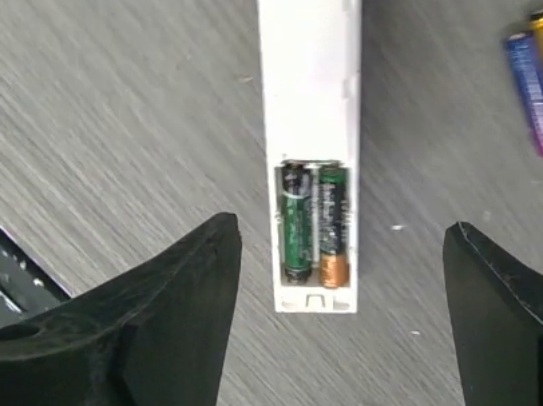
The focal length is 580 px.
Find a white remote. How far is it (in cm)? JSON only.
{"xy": [306, 39], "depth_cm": 17.0}
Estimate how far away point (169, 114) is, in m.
0.204
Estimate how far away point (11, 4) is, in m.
0.191
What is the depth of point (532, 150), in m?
0.205
